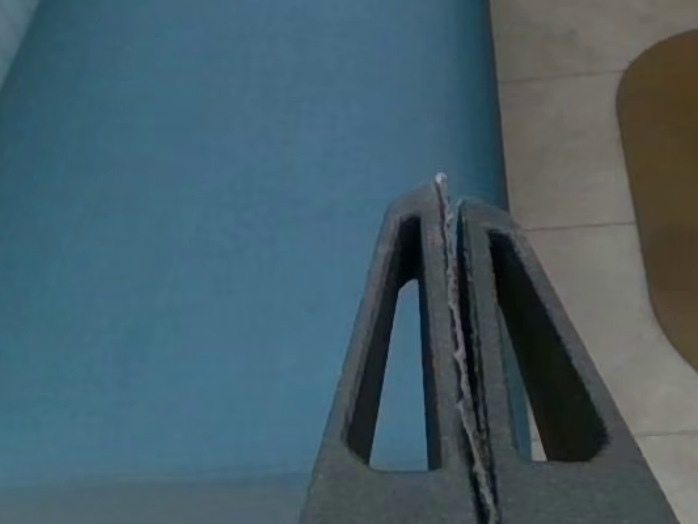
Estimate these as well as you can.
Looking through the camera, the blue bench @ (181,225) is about 71.1 centimeters away.
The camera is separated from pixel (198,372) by 61.9 centimeters.
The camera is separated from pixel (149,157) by 77.0 centimeters.
